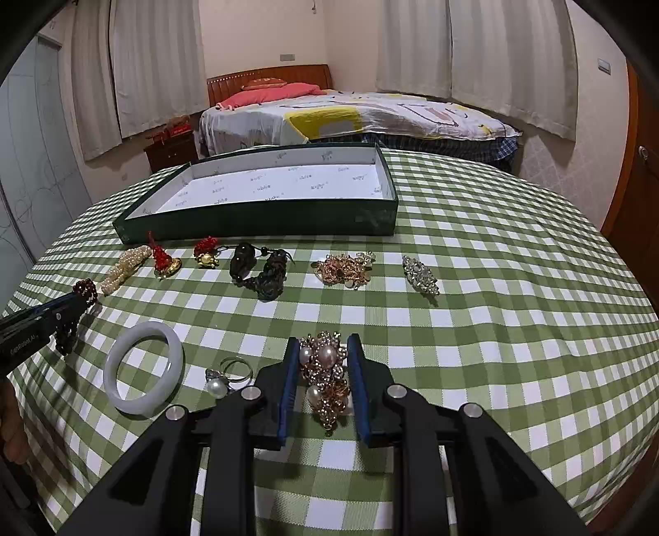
Pixel (300, 460) — depth, in millimetres? Leave out the unit.
=> 92
What's the camera's distance to pixel (399, 94), in millimetres? Leave out the unit.
=> 1493
Would pixel (183, 216) be more than 500 millimeters from the camera in this shot? (yes/no)
=> No.
Does pixel (190, 86) appear deeper in the image than pixel (345, 251)? (yes/no)
=> Yes.
